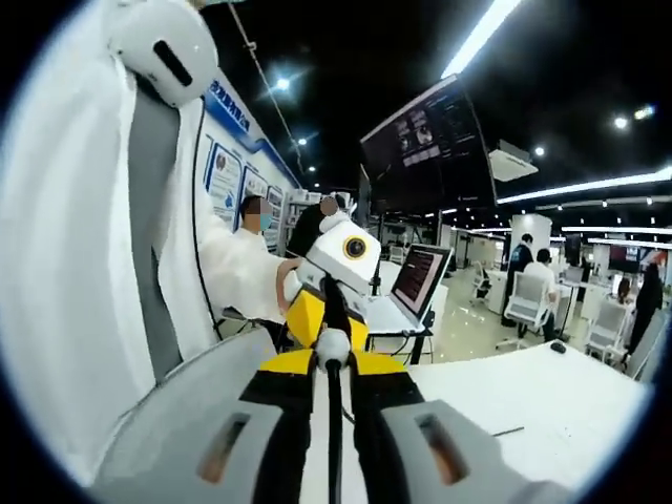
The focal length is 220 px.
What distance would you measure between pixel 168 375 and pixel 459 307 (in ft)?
14.807

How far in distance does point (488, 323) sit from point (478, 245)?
9.464 feet

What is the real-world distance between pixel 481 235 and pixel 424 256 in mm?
5411

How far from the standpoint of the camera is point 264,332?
34.6 cm

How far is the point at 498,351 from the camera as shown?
1890 millimetres

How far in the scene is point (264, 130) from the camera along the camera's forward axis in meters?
2.496

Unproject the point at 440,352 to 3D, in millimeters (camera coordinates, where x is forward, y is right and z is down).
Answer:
(2064, 1138, 1108)

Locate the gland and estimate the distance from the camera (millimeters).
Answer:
(333, 348), 118 millimeters

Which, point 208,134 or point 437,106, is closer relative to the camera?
point 437,106

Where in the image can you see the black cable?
[334,421]

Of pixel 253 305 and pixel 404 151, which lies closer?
pixel 253 305

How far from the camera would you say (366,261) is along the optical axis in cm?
25.2

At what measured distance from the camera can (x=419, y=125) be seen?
542mm

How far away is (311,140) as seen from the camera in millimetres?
3152

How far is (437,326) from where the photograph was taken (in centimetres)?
204.1

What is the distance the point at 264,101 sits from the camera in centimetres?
198.3

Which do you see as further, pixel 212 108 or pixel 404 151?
pixel 212 108

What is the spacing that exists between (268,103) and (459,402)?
9.493 feet

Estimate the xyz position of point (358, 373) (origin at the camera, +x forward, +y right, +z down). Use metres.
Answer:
(0.084, 0.009, 0.052)
